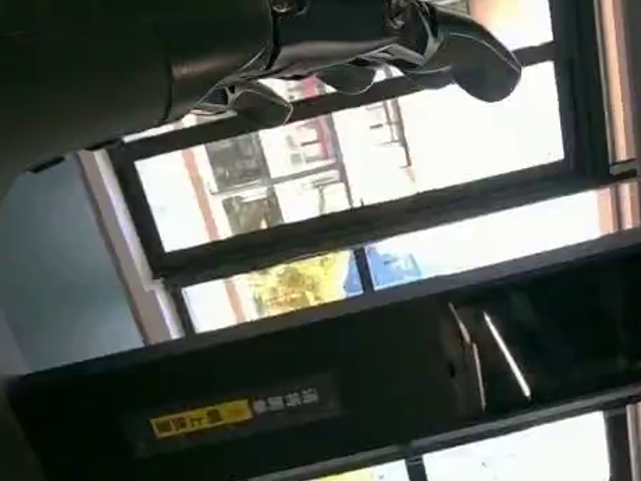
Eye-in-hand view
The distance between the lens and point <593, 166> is 2.02 metres.
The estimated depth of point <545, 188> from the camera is 2.04 metres.
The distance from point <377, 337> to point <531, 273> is 0.13 metres.
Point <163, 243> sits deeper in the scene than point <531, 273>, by 1.79 metres.
